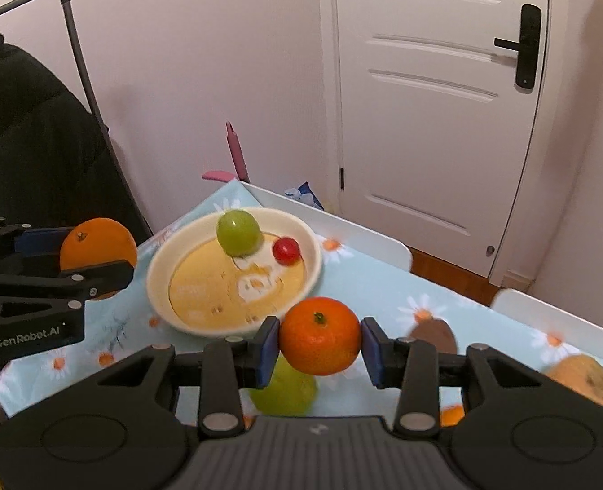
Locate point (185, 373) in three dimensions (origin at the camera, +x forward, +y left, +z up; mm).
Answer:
(88, 34, -37)

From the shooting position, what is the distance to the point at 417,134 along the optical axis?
114.5cm

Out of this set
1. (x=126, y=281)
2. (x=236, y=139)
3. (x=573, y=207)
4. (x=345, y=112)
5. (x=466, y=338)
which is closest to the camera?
(x=126, y=281)

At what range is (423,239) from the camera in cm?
141.2

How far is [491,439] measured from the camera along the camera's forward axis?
0.046 meters

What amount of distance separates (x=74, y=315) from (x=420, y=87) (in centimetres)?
119.4

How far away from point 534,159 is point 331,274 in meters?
0.947

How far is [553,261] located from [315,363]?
3.561 ft

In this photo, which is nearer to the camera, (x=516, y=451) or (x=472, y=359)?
(x=516, y=451)

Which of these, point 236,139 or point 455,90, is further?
point 455,90

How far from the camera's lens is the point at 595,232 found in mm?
484

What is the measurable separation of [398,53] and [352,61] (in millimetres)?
199

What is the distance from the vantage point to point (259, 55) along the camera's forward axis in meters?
0.956

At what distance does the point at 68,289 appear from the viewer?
0.135 metres

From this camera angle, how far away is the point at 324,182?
1531 millimetres

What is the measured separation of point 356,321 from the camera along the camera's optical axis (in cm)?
13.4

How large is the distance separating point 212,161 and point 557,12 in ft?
3.819

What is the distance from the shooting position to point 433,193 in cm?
124.6

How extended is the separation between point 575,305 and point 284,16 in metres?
1.179

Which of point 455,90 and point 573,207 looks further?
point 455,90

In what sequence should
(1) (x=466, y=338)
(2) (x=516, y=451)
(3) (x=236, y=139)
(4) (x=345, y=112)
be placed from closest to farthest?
(2) (x=516, y=451) < (1) (x=466, y=338) < (3) (x=236, y=139) < (4) (x=345, y=112)

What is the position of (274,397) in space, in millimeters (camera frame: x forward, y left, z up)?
(230, 21, -113)

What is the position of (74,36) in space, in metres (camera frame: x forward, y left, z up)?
(0.382, 0.389, 0.350)
